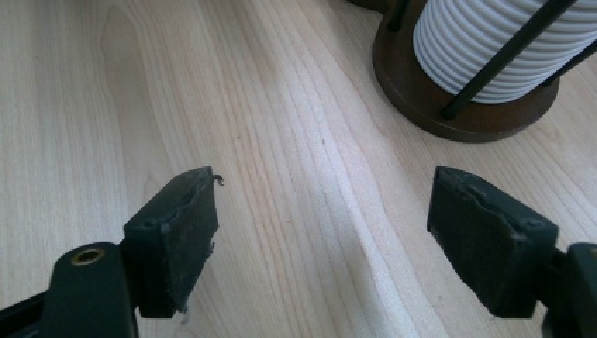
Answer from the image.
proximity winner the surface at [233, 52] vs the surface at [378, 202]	The surface at [378, 202].
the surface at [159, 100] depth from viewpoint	17.8 centimetres.
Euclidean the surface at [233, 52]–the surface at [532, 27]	15.1 centimetres.
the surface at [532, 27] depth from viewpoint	10.3 centimetres.
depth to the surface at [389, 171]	16.5 centimetres.
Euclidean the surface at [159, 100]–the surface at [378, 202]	13.6 centimetres.
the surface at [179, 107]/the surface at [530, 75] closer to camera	The surface at [530, 75].
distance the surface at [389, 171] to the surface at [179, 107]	12.4 centimetres.
